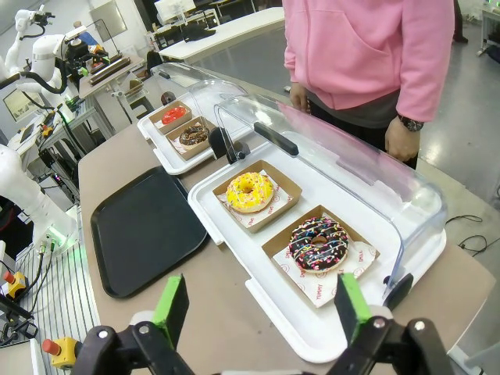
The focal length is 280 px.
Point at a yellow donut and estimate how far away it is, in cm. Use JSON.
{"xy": [251, 191], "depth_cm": 56.3}
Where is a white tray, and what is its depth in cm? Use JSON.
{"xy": [311, 330], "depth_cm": 36.2}
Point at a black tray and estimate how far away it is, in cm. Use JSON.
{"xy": [146, 228], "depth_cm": 61.0}
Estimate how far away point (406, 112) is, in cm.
47.8
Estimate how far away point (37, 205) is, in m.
0.765
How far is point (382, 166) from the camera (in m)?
0.319
